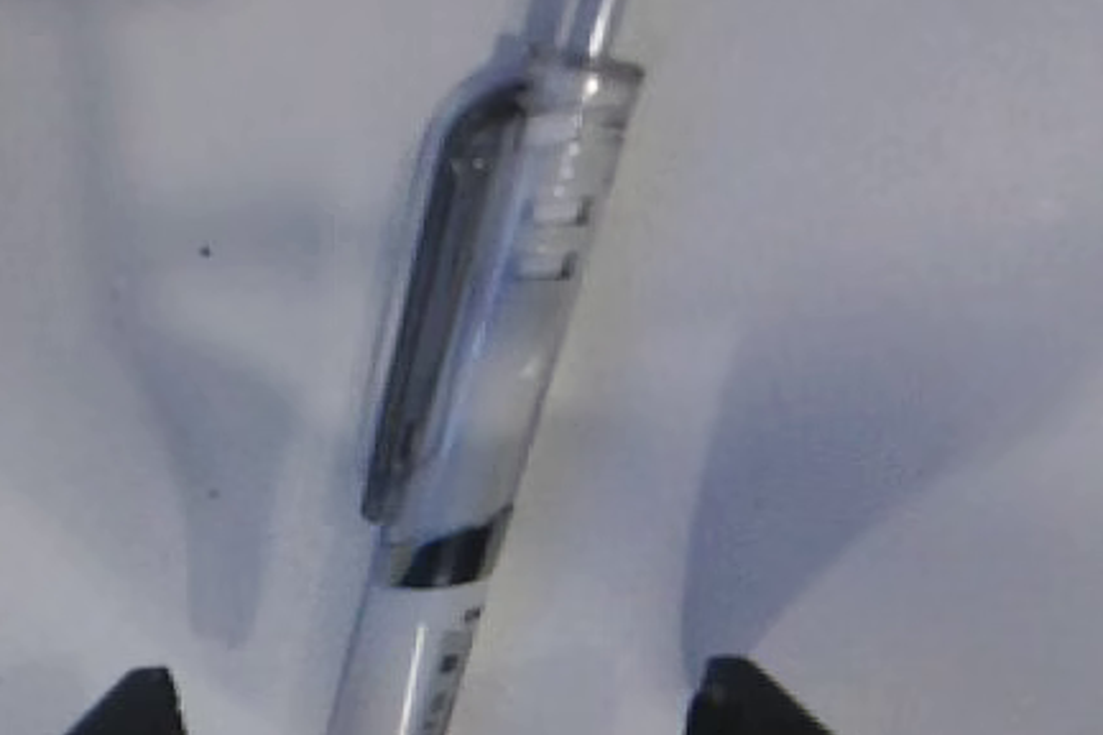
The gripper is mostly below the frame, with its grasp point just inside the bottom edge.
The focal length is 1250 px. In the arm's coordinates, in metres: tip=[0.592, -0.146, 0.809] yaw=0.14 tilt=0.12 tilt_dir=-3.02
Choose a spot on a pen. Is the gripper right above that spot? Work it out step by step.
Pen: pixel (471, 488)
Spot straight below the gripper: (428, 675)
Offset right in the image ≈ 0.004 m
Offset up in the image ≈ 0.020 m
Image right, in the arm's axes = (cos(yaw), sin(yaw)) = (cos(0.14), sin(0.14)) = (0.990, 0.140)
Image up, in the arm's axes = (-sin(yaw), cos(yaw)) = (-0.140, 0.990)
Move = offset right * image right + offset up * image up = 0.004 * (0.990, 0.140) + 0.020 * (-0.140, 0.990) = (0.001, 0.020) m
Target = tip + move = (0.592, -0.146) + (0.001, 0.020) = (0.593, -0.126) m
Distance to move = sqrt(0.001^2 + 0.020^2) = 0.02002 m
Lined up (within 0.02 m)? 0.02002 >= 0.02, so no
